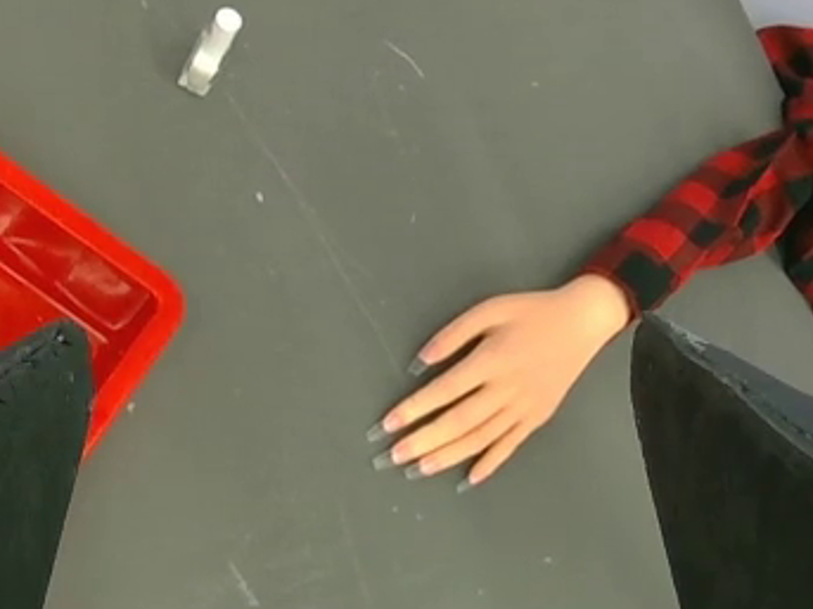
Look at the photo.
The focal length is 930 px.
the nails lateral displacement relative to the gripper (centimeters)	right by 1.7
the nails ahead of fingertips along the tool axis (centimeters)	16.9
